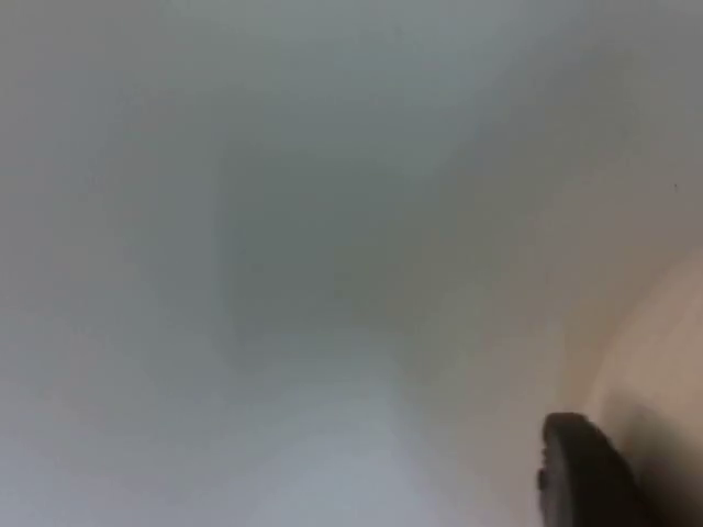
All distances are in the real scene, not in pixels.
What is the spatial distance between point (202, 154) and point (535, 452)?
0.360 ft

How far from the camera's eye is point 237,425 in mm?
149

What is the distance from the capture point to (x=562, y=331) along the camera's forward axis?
6.70 inches

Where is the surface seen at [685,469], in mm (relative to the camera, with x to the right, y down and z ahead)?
(51, 30, 104)

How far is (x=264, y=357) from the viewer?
5.83 inches

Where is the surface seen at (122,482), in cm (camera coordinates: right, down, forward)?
(-4.9, 4.4, 14.3)

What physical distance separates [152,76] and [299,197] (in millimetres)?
38

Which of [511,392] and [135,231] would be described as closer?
[135,231]

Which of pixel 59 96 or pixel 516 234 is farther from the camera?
pixel 516 234

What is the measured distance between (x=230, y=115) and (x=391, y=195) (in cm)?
3.9

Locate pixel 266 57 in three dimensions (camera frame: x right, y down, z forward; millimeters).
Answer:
(-18, -45, 140)

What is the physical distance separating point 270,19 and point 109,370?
0.260ft

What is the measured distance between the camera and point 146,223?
5.40 inches

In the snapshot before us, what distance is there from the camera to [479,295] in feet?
0.531

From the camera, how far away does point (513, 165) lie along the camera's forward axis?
0.160 metres

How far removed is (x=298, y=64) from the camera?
142mm

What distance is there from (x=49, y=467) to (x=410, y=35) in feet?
0.388

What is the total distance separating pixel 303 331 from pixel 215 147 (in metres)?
0.044

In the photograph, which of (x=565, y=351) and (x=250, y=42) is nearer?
(x=250, y=42)

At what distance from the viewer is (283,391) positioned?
151mm

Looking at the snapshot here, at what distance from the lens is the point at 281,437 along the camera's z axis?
5.98 inches
